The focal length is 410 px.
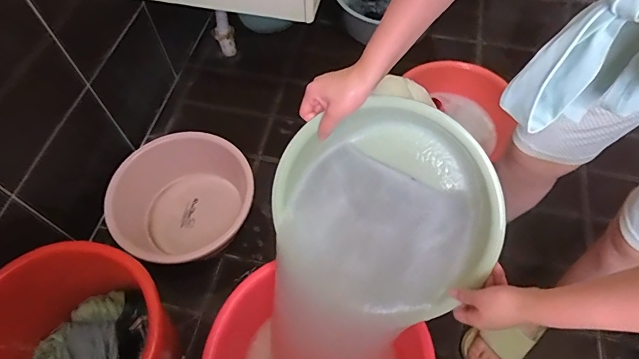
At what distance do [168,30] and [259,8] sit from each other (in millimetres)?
436

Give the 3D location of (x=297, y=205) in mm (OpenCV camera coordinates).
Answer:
(-33, 39, 620)

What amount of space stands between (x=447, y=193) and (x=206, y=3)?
774 mm

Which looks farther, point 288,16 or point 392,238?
point 288,16

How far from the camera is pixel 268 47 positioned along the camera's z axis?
1.45 m

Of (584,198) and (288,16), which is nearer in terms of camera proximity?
(288,16)

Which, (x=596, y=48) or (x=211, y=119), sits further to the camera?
(x=211, y=119)

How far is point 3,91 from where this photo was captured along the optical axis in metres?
0.74

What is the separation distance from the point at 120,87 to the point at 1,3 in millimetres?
428

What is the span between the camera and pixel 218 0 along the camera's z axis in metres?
1.03

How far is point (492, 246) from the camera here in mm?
517

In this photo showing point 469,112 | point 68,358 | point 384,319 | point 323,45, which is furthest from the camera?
point 323,45

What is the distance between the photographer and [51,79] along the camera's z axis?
2.686 feet

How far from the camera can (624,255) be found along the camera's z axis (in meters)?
0.65

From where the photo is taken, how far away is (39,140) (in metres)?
0.85

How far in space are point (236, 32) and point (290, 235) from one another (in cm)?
98.6

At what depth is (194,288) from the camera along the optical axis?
3.483ft

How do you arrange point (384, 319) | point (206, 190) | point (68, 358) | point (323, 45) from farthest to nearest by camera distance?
point (323, 45) > point (206, 190) > point (68, 358) > point (384, 319)

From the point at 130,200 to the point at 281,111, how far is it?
20.50 inches

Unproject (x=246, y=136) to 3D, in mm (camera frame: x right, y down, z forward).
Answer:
(-250, -146, 1425)

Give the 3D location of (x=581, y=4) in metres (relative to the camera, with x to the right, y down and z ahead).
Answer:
(0.959, -0.642, 1.516)

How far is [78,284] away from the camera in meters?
0.86

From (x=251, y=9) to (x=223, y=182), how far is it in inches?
17.62
